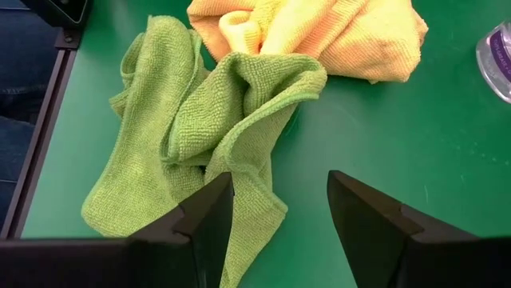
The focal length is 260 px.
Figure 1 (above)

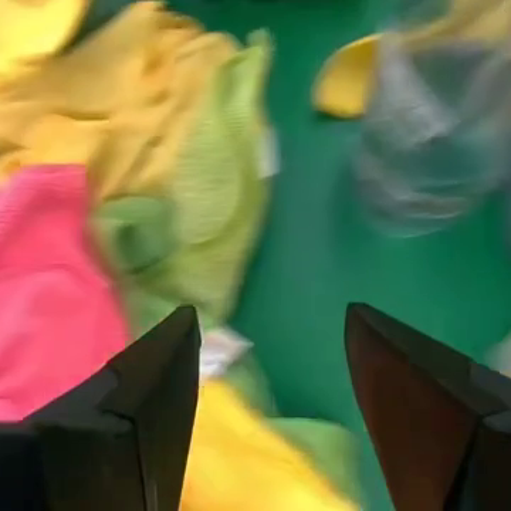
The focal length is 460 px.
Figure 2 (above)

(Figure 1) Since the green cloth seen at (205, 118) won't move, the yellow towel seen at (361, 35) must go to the left in the image to meet it.
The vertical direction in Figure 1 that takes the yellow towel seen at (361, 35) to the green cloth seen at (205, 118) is down.
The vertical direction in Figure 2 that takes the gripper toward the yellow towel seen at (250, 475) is down.
